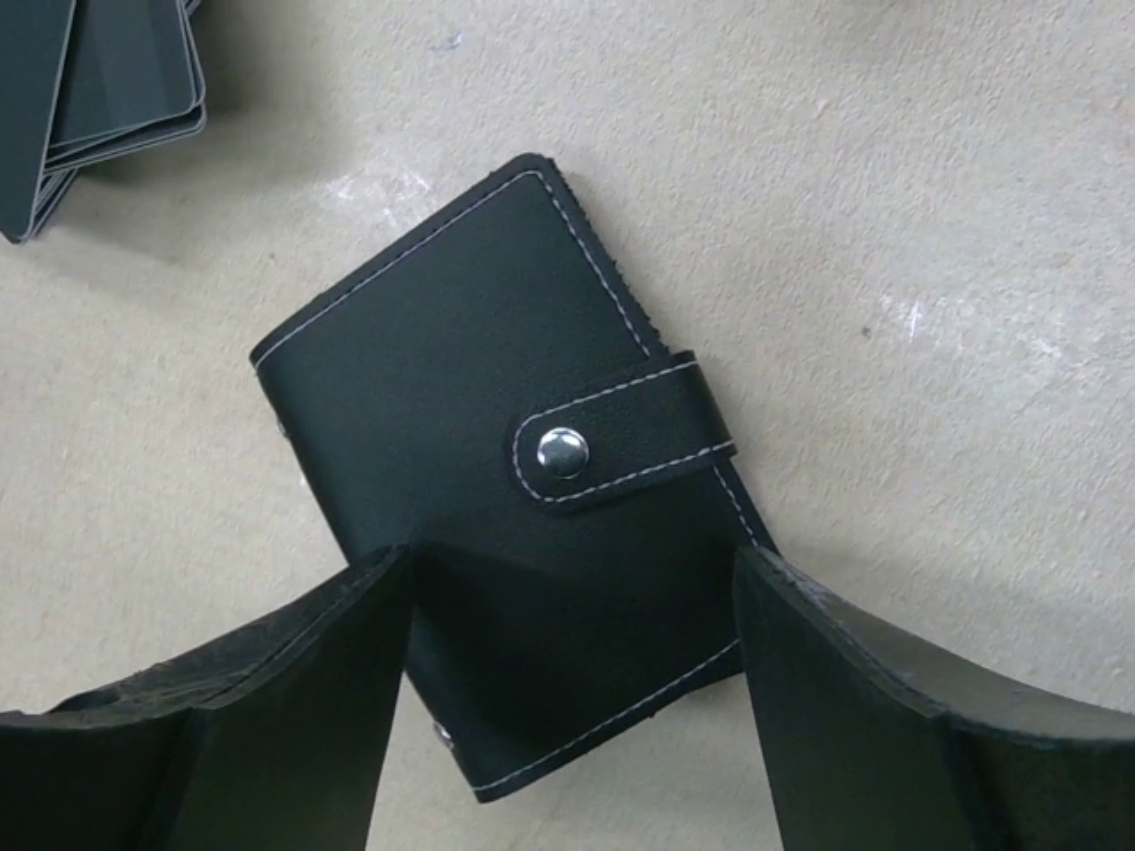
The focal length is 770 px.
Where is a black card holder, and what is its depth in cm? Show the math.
Pixel: (481, 344)
Endpoints: (404, 238), (655, 711)
Size in pixels = sqrt((655 - 404)^2 + (711 - 238)^2) = 535 px
Real size ≈ 10.1 cm
Depth = focal length * real size / size in pixels = 770 * 10.1 / 535 = 14.5 cm
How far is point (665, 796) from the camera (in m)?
0.170
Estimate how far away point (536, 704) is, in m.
0.149
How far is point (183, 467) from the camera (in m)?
0.186
